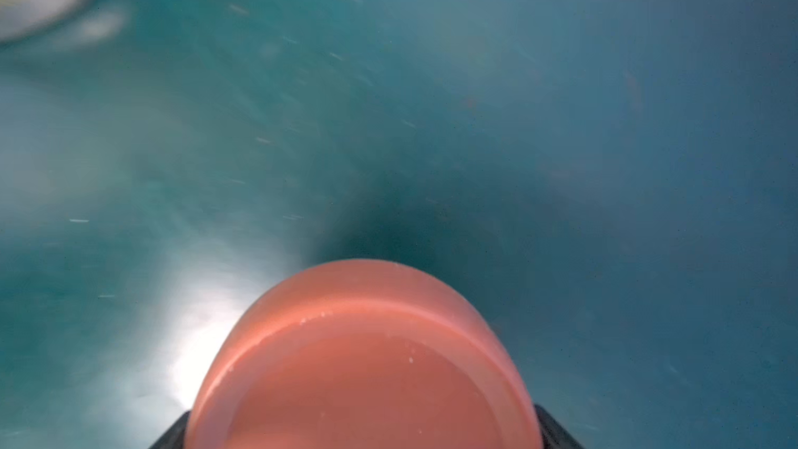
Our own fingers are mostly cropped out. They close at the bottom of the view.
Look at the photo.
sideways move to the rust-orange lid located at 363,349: 0.2 centimetres right
